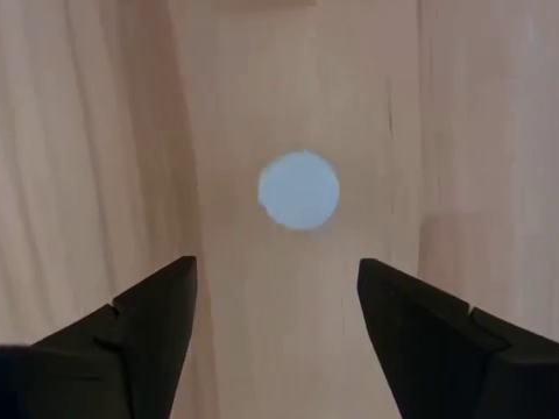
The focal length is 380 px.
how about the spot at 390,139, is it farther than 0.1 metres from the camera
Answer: yes
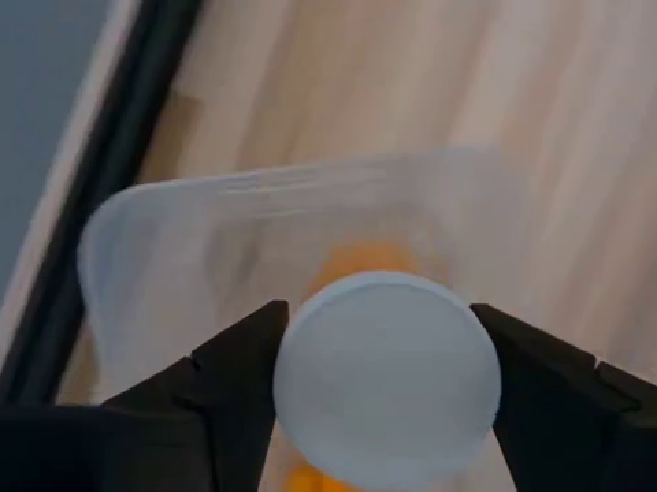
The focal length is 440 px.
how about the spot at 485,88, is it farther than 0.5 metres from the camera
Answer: no
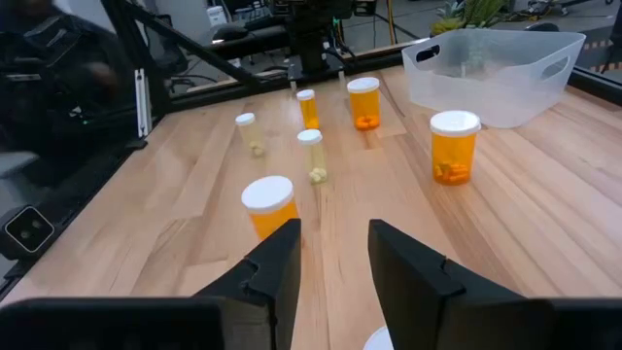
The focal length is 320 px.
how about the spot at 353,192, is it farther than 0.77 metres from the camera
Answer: no
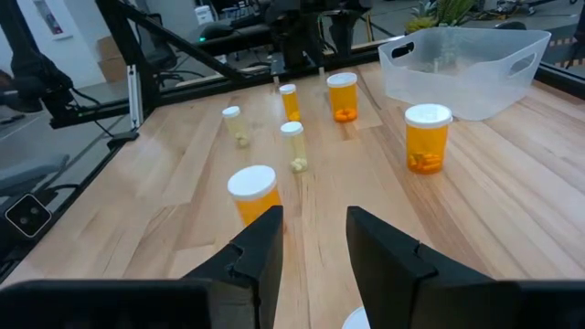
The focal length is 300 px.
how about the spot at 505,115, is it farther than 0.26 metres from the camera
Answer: yes
